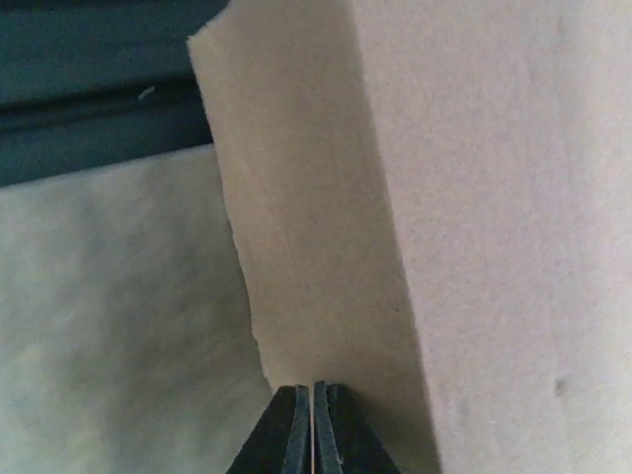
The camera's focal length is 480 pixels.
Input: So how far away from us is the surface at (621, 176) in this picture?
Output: 10.4 centimeters.
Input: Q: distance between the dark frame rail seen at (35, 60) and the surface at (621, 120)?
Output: 12.4 centimeters.
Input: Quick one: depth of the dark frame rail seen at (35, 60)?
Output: 9.9 centimeters.
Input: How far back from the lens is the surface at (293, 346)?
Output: 10.5 centimeters.
